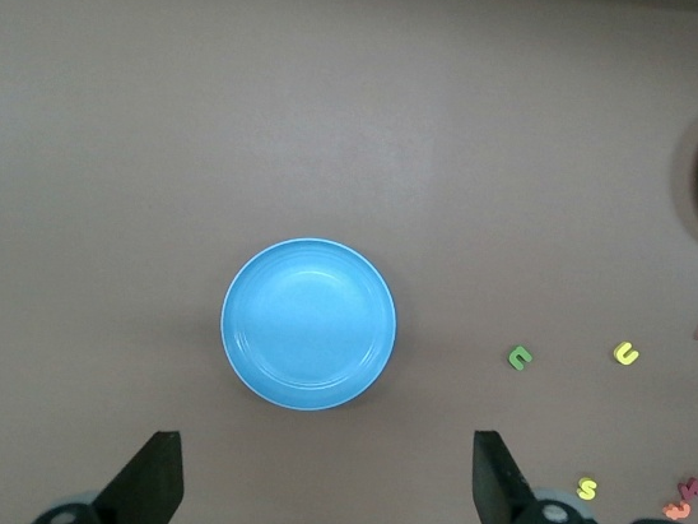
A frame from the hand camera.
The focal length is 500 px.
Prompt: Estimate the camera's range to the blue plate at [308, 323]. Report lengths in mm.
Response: I'd estimate 582 millimetres.

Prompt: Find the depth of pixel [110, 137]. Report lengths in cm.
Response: I'd say 56.6 centimetres.

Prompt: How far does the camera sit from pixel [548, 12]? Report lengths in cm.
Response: Somewhere near 56.6 centimetres.

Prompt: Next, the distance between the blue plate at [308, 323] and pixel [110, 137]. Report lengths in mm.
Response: Just about 312 millimetres.

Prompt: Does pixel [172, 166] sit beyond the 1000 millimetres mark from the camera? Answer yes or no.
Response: No.

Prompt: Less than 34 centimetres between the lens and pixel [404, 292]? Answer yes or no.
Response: No.

